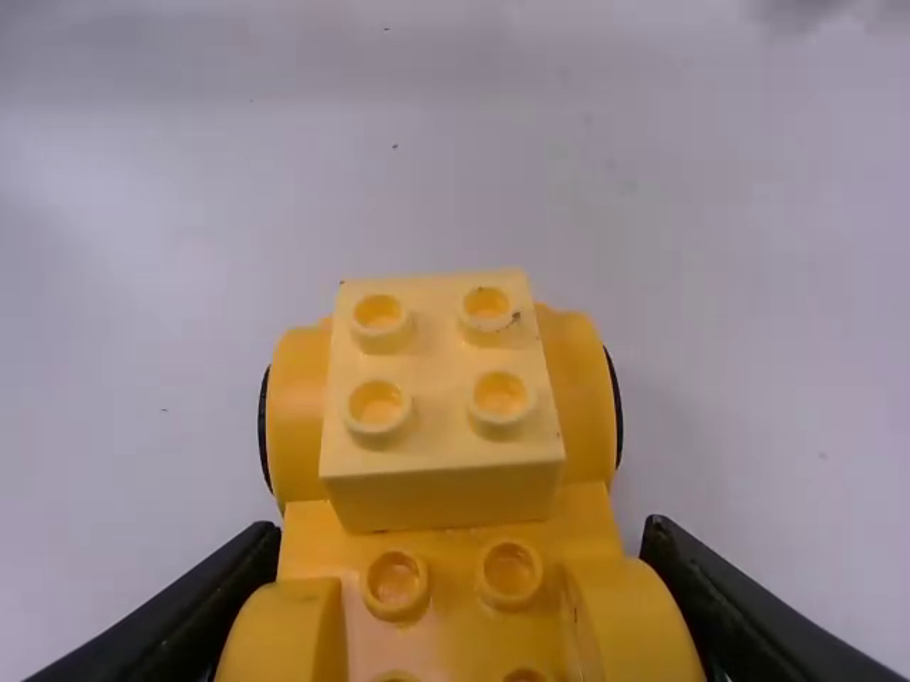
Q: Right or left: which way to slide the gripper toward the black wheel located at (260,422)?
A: left
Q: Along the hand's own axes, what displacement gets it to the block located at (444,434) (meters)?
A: left by 0.002, then up by 0.030, then back by 0.009
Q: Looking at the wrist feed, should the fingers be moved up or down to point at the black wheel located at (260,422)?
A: up
